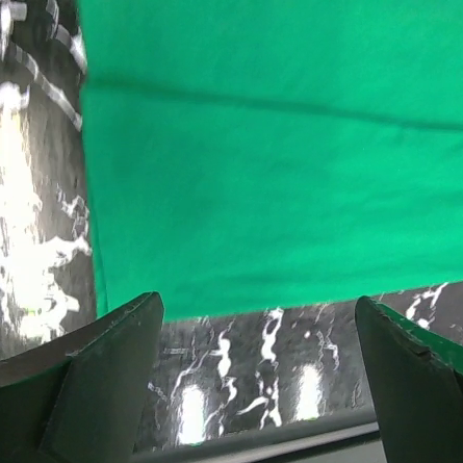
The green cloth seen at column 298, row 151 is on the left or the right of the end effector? right
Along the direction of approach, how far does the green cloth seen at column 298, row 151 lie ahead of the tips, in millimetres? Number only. 122
